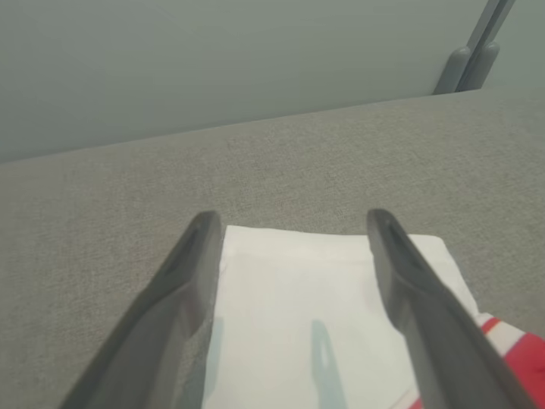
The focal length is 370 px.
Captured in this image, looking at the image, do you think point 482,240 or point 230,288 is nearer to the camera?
point 230,288

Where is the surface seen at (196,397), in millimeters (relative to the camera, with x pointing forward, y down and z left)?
(155, 79, 31)

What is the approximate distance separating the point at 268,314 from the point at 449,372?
125mm

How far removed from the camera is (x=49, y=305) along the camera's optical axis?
0.175 m

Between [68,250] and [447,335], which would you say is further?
[68,250]

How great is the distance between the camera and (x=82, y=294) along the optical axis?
0.180 metres

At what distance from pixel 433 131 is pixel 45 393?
292 mm

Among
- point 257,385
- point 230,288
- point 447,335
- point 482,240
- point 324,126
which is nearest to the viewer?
point 447,335

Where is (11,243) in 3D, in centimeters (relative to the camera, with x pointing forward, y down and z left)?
(19.6, 2.0, 13.2)

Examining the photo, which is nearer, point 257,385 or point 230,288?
point 257,385

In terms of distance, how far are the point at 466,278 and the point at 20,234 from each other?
24.0 cm

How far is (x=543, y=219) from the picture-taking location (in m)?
0.233

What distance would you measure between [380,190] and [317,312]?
0.321 ft

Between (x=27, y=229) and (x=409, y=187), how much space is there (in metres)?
0.225

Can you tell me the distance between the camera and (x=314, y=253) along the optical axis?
0.200 m

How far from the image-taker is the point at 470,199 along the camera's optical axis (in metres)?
0.239

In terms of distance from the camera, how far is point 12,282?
18.2 cm

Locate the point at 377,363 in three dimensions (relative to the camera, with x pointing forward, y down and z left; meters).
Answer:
(0.166, 0.072, -0.048)

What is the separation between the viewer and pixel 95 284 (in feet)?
0.602

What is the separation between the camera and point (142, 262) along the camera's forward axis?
0.629 feet

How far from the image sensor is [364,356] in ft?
0.548

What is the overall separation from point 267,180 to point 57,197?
121mm

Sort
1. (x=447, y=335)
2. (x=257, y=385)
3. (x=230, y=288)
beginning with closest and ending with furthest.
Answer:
1. (x=447, y=335)
2. (x=257, y=385)
3. (x=230, y=288)
